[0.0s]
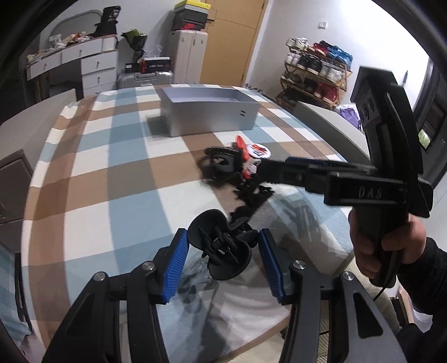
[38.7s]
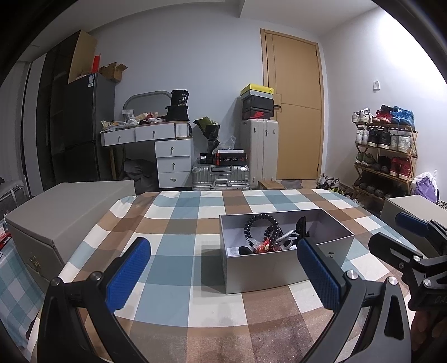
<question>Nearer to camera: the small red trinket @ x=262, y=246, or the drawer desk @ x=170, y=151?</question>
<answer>The small red trinket</answer>
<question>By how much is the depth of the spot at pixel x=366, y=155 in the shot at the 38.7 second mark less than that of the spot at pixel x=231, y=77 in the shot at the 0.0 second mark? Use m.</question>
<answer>0.890 m</answer>
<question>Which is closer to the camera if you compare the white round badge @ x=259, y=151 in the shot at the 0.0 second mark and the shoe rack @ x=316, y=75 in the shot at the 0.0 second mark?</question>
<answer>The white round badge</answer>
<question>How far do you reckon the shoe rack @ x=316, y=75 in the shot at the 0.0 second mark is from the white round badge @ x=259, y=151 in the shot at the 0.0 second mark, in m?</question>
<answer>1.465 m</answer>
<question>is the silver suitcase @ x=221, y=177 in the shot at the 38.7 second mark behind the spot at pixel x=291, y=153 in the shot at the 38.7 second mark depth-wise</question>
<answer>No</answer>
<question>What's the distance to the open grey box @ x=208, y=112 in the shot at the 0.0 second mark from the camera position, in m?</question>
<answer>0.273 m</answer>
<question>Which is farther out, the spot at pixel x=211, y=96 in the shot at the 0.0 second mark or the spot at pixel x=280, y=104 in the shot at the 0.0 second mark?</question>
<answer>The spot at pixel x=280, y=104 in the shot at the 0.0 second mark</answer>
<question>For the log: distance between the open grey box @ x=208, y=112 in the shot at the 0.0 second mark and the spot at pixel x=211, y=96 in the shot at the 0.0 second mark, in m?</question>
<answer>0.106 m</answer>
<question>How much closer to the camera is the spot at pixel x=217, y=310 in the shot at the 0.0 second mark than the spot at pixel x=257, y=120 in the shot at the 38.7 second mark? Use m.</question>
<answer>1.329 m</answer>
